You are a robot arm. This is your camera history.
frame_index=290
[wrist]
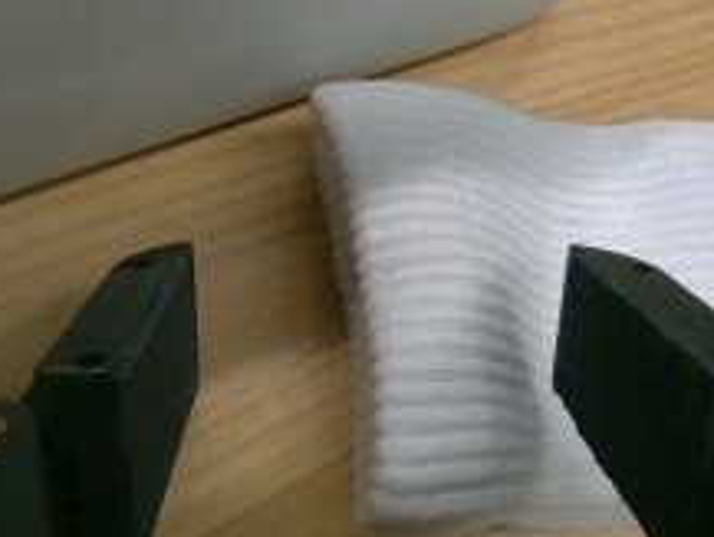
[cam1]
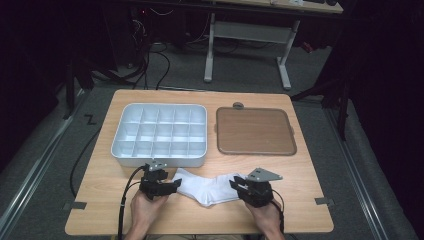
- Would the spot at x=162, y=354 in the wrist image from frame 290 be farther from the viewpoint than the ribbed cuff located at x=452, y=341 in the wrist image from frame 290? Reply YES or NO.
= NO
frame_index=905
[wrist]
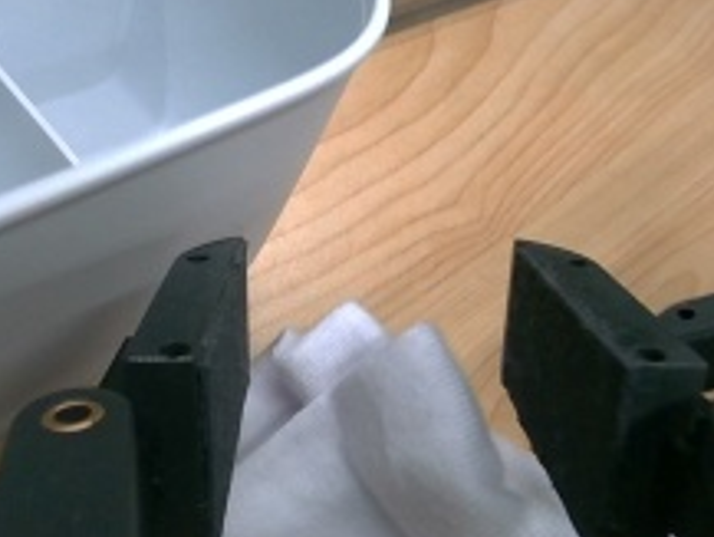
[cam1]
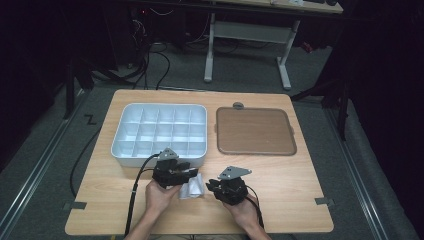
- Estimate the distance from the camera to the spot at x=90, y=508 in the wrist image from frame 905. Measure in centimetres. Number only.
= 5.8
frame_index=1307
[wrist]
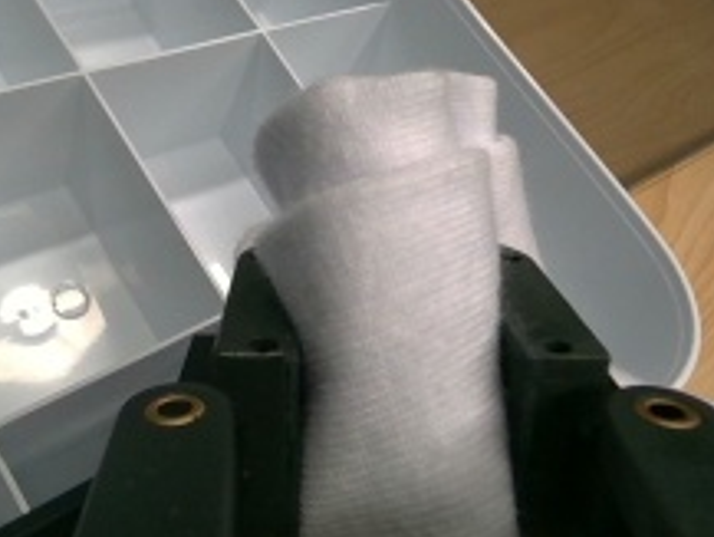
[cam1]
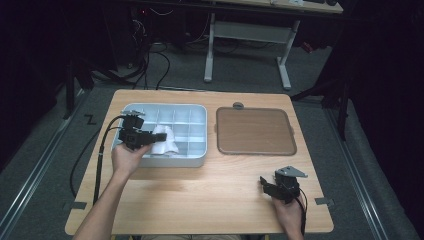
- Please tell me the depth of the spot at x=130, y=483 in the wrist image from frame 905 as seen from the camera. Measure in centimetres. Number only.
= 6.1
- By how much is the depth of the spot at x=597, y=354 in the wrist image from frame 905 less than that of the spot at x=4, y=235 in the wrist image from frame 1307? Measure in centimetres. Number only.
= 18.2
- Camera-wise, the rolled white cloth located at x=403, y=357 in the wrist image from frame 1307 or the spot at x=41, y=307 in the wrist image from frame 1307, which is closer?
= rolled white cloth located at x=403, y=357 in the wrist image from frame 1307
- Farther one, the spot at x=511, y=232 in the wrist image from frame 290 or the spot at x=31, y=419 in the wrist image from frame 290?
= spot at x=511, y=232 in the wrist image from frame 290
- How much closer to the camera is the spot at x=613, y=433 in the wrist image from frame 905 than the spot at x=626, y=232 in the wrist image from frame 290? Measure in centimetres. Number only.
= 11.5
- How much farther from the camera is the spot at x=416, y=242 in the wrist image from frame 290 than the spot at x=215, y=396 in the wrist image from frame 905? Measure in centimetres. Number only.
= 8.0
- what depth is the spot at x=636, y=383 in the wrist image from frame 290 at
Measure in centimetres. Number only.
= 9.8
